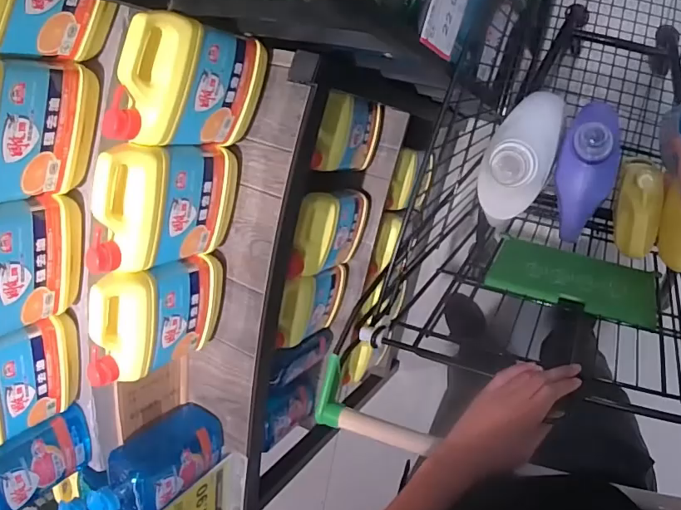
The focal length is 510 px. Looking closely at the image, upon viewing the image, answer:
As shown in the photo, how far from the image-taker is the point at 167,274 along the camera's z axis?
2.053 ft

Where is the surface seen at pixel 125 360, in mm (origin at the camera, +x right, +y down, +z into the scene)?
(-280, 126, 599)

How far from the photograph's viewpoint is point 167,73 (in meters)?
0.51

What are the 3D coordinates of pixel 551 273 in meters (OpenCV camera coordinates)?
(0.299, 0.026, 0.684)

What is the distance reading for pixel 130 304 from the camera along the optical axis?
58.1cm

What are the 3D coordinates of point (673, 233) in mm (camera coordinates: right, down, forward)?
(527, -40, 693)

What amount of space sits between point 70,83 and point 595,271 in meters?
0.73

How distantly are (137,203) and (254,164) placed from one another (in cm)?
18.9

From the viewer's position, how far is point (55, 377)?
58.1 centimetres

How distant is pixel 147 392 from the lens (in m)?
0.73

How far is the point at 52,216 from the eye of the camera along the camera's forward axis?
525 mm

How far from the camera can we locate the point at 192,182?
0.60m

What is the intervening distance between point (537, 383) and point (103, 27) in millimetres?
626

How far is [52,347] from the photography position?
0.57 m

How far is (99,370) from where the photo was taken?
573 millimetres
